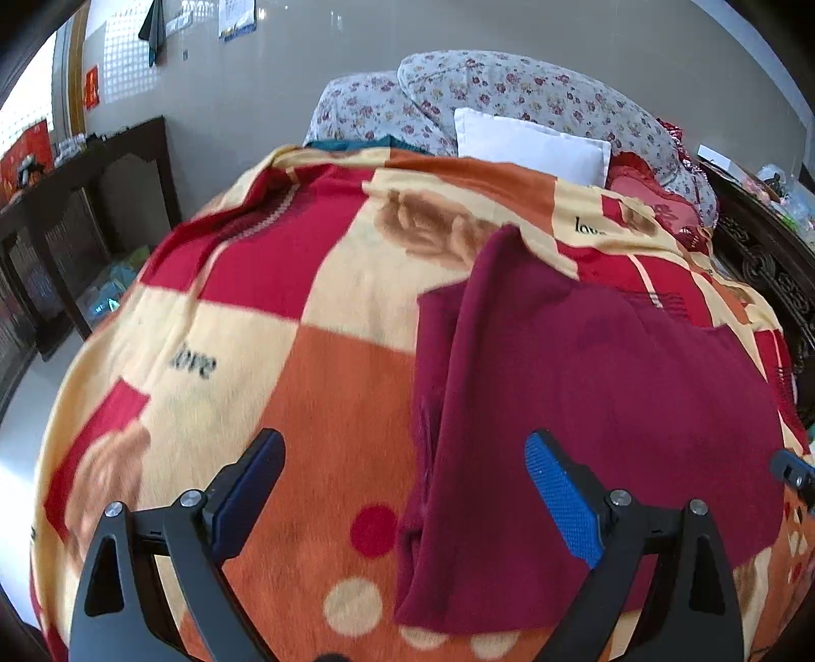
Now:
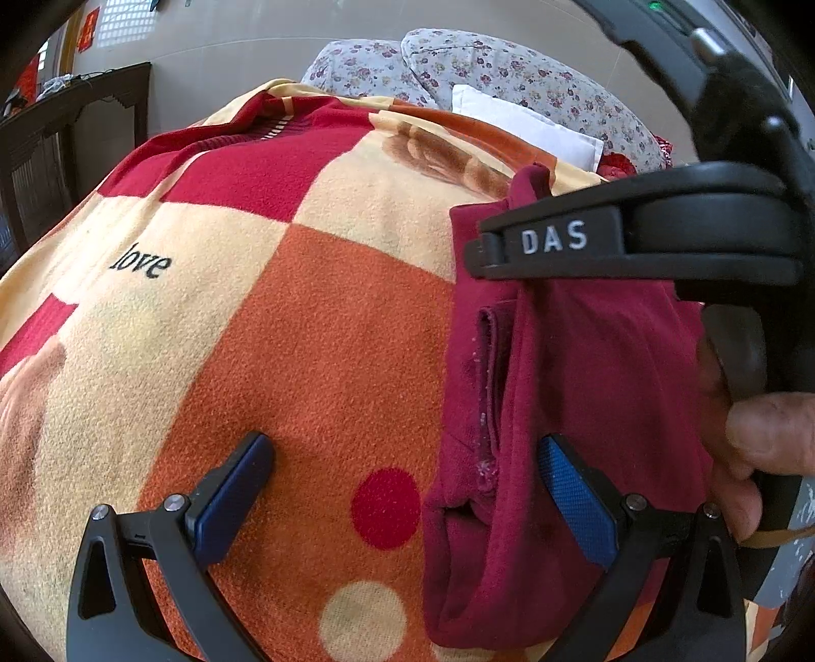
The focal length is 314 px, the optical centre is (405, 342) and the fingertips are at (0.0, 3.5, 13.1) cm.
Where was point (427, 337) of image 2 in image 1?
[405, 408]
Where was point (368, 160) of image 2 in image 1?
[358, 247]
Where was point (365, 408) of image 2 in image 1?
[359, 464]
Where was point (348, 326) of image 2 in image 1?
[346, 407]
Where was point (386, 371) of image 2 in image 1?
[374, 437]
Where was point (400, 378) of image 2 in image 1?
[385, 441]
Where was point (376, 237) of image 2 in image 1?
[365, 330]
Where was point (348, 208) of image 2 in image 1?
[342, 305]
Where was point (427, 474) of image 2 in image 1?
[402, 508]
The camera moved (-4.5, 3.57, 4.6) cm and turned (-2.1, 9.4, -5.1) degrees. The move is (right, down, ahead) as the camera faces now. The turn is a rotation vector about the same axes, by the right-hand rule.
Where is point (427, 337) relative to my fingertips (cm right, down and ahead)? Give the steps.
In image 1: (405, 408)
Lens distortion: small
Without the rotation = (405, 408) rotated by (2.1, -9.4, 5.1) degrees = (348, 394)
Parallax in x = 348 - 427 = -79 px
Pixels from centre = 348 - 405 = -57 px
Depth = (focal length * move right - pixels from centre * move ahead) / parallax = (314 * (-4.5) - (-57) * 4.6) / (-79) = (-1413 - (-262.2)) / (-79) = -1150.8 / (-79) = 14.6 cm
Right of the camera = (x - centre x) * depth / focal length = (427 - 405) * 14.6 / 314 = 1.0 cm
Down from the camera = (y - centre y) * depth / focal length = (337 - 342) * 14.6 / 314 = -0.2 cm
From the fingertips = (right, down, depth) - fingertips = (1.0, -0.2, 14.6) - (0.0, 3.5, 13.1) = (1.0, -3.7, 1.5) cm
Between the fingers? no
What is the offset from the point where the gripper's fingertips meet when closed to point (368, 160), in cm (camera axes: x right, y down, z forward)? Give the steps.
In image 1: (358, 247)
Lens distortion: too large to triangulate
Depth by eye ≈ 20.0 cm
Right of the camera ≈ -2.7 cm
Down from the camera ≈ -13.3 cm
From the fingertips = (right, down, depth) - fingertips = (-2.7, -13.3, 20.0) - (0.0, 3.5, 13.1) = (-2.7, -16.8, 6.9) cm
Between the fingers? no
